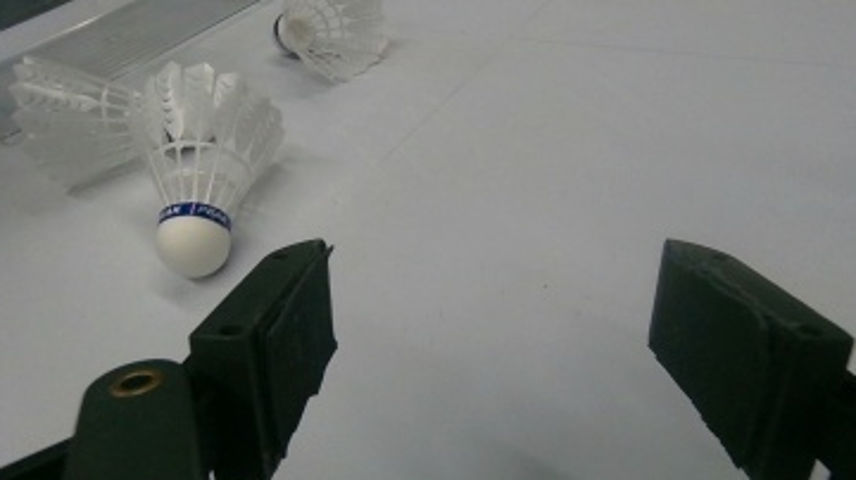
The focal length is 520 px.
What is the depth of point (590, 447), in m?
0.133
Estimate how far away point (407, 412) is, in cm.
14.7
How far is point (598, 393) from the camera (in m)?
0.143
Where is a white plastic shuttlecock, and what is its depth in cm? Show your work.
Pixel: (74, 108)
Edge pixels: (56, 180), (86, 74)
Size in the image = sqrt((86 - 56)**2 + (180 - 74)**2) = 110 px
Real size ~ 5.3 cm
Depth = focal length * real size / size in the image = 520 * 5.3 / 110 = 25.1 cm
